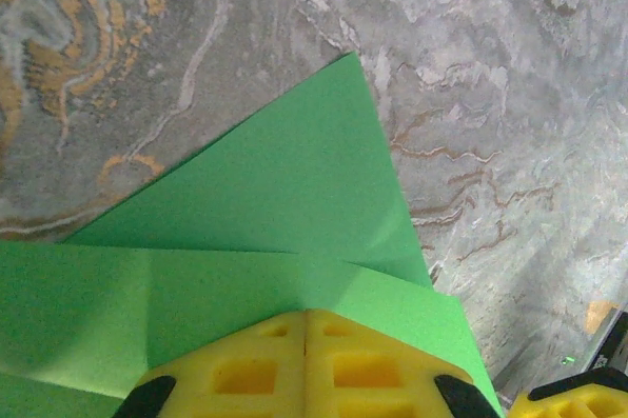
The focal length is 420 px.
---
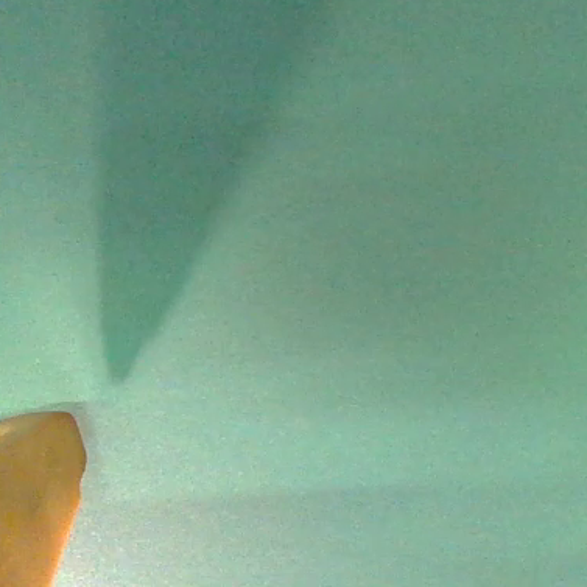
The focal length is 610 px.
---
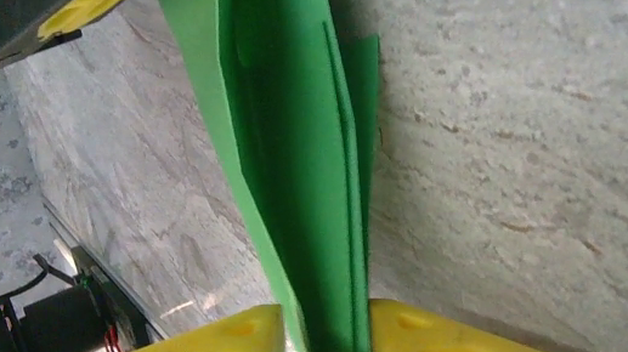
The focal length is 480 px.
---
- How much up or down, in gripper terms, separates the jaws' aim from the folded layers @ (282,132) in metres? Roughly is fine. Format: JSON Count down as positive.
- {"down_m": -0.03}
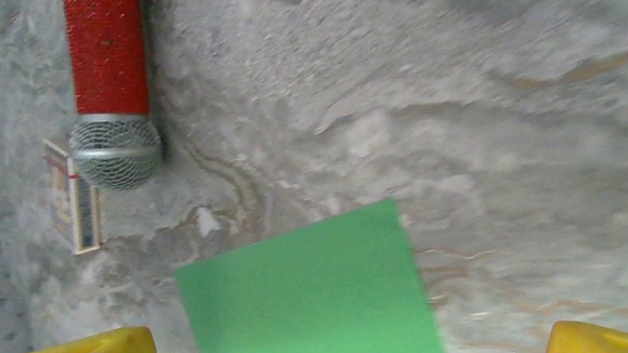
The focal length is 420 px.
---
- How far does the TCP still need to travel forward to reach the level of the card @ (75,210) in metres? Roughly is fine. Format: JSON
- {"result_m": 0.23}
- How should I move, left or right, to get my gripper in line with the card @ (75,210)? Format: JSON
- {"result": "left"}
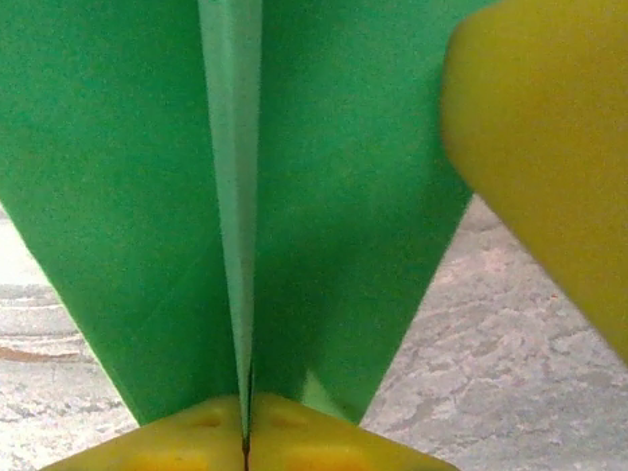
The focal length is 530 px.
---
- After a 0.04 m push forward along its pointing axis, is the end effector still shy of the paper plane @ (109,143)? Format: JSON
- {"result": false}
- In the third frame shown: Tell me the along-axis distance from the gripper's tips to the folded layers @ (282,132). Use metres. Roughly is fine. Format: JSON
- {"result_m": 0.03}
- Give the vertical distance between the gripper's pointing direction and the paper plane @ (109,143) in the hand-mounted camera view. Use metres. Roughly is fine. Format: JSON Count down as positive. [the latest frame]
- {"down_m": -0.04}
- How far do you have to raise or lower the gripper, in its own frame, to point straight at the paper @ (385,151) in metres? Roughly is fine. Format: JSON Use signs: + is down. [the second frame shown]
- {"down_m": -0.04}
